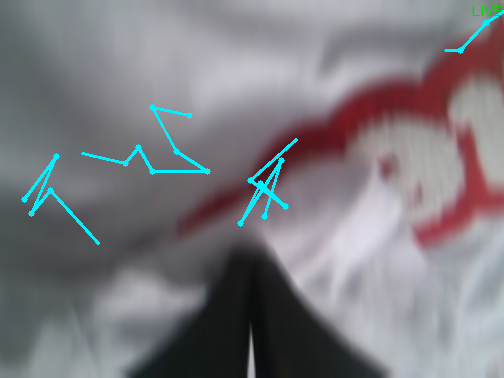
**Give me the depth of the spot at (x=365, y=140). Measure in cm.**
Maybe 13.6cm.

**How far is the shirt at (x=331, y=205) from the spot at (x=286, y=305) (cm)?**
Best guess: 4.8cm.

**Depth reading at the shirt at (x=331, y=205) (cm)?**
12.5cm from the camera.

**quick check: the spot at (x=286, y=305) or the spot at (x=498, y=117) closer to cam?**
The closer one is the spot at (x=286, y=305).

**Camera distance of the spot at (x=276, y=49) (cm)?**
About 11.9cm from the camera.

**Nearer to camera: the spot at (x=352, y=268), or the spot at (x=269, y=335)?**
The spot at (x=269, y=335) is nearer.

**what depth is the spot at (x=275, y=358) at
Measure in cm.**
About 6.6cm.

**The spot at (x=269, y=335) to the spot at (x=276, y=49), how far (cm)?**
That's roughly 8.2cm.

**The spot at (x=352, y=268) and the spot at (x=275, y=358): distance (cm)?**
That's roughly 8.1cm.

